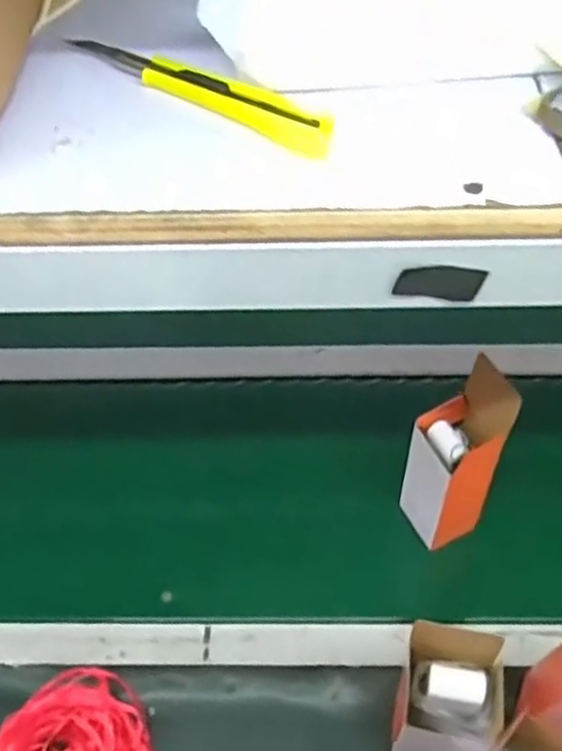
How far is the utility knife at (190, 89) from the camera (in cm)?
33.6
